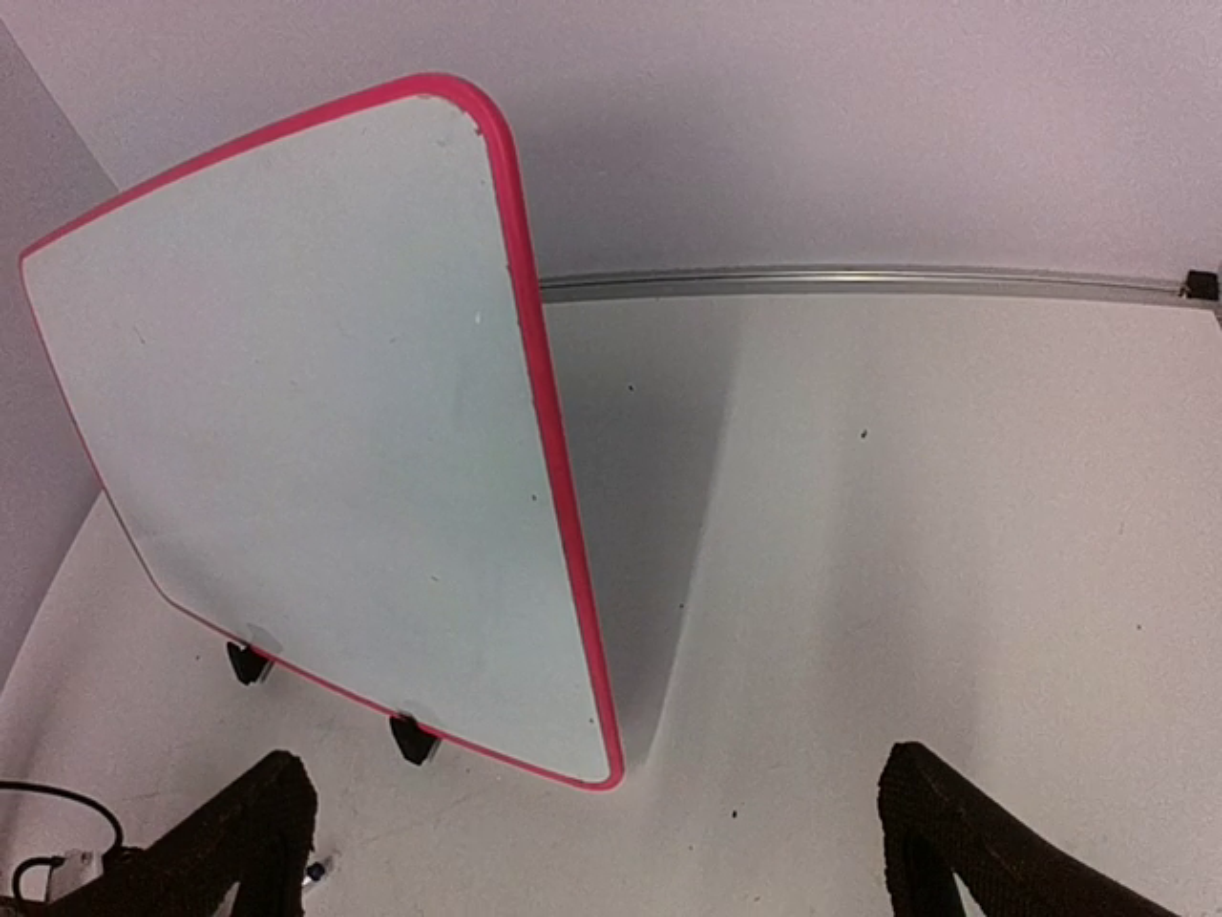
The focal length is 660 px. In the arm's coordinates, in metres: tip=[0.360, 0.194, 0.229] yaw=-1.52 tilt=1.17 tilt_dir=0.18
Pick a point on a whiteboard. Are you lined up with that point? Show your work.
Whiteboard: at (294, 335)
Where the gripper would land, going straight down: (742, 865)
Error right in the image ~ -0.114 m
Error up in the image ~ 0.152 m
Image right, in the arm's axes = (cos(yaw), sin(yaw)) = (cos(-1.52), sin(-1.52)) = (0.051, -0.999)
Image up, in the arm's axes = (-sin(yaw), cos(yaw)) = (0.999, 0.051)
Move = error right * image right + error up * image up = -0.114 * (0.051, -0.999) + 0.152 * (0.999, 0.051) = (0.146, 0.122) m
Target = tip + move = (0.360, 0.194) + (0.146, 0.122) = (0.506, 0.316) m
Length of the move = sqrt(0.146**2 + 0.122**2) = 0.190 m
Lined up (within 0.02 m)? 0.190 >= 0.02, so no
